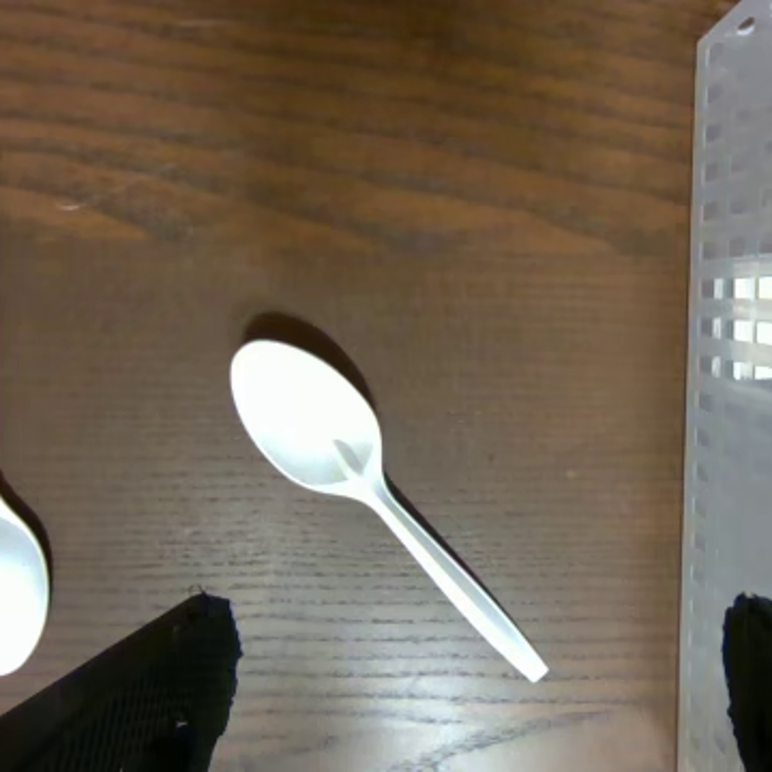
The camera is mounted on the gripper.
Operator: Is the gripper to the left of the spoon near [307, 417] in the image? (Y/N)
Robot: N
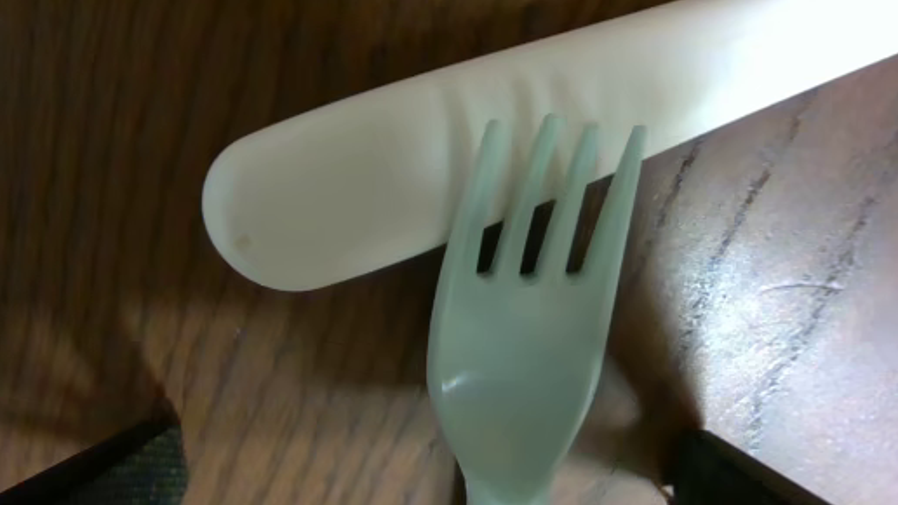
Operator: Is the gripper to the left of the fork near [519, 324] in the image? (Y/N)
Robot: Y
